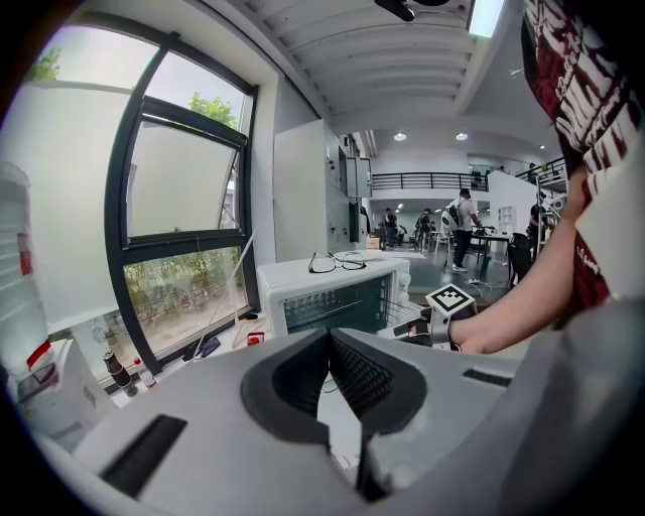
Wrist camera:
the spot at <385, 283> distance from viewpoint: 17.5 in
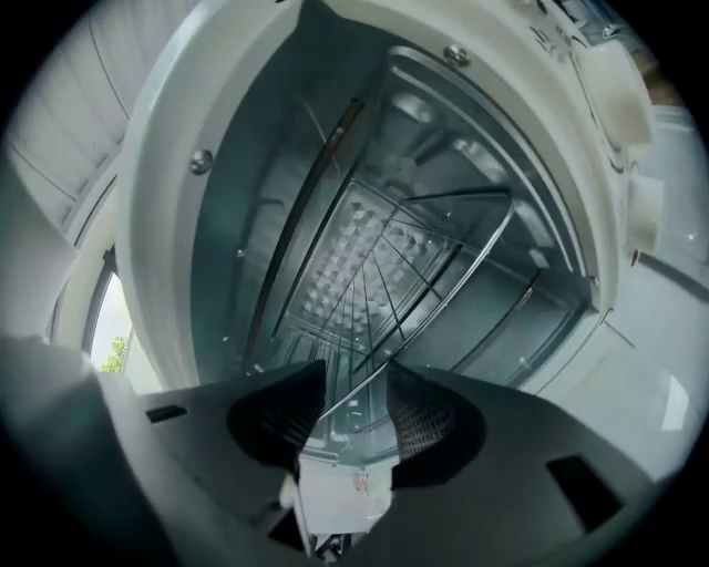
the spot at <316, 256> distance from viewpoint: 11.5 in
